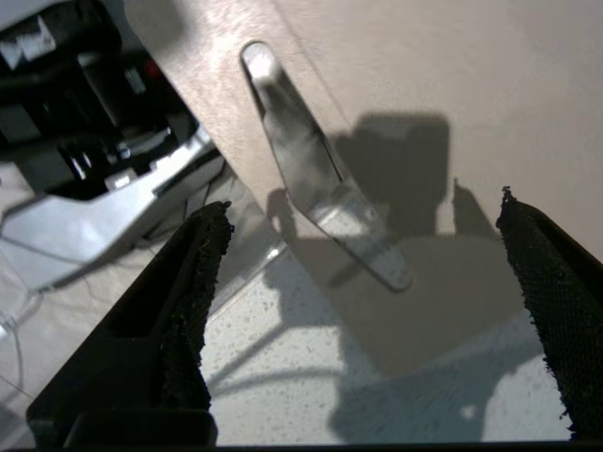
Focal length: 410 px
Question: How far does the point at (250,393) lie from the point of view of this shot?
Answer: 246 millimeters.

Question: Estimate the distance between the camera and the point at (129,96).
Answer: 756 millimeters.

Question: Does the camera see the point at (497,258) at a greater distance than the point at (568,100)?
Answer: Yes.

